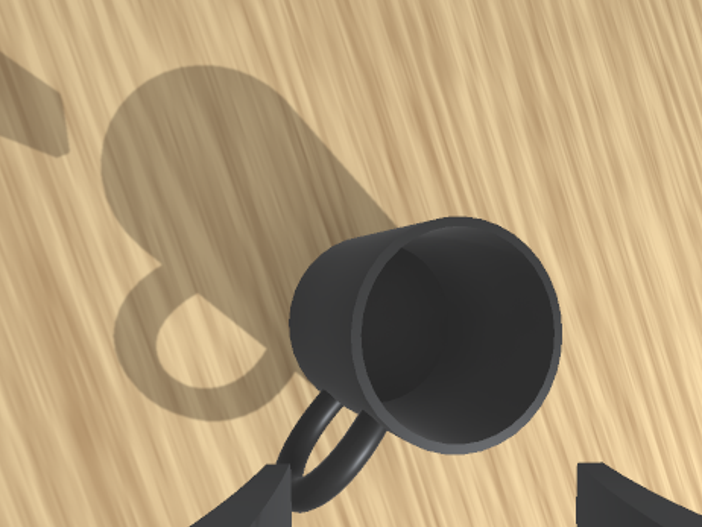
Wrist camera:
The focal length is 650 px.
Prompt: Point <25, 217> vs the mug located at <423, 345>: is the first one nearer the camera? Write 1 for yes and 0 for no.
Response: 1

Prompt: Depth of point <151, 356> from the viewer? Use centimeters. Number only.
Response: 23.7

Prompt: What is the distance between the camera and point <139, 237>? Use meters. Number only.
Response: 0.237

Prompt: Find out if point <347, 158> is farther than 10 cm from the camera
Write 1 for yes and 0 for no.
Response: 1

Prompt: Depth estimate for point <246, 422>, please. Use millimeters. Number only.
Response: 247

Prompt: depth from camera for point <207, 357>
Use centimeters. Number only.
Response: 24.3

